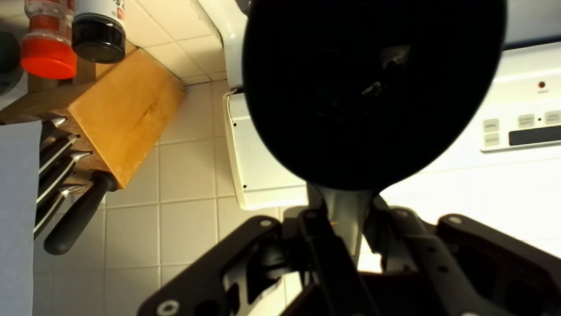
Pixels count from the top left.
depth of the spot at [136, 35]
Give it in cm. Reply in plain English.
Estimated at 47 cm.
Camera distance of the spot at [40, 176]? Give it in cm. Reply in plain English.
32 cm.
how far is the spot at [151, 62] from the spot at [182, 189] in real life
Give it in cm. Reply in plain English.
Looks like 23 cm.
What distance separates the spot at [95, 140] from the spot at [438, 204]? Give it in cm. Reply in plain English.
Estimated: 48 cm.
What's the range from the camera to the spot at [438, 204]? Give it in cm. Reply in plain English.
Depth: 50 cm.
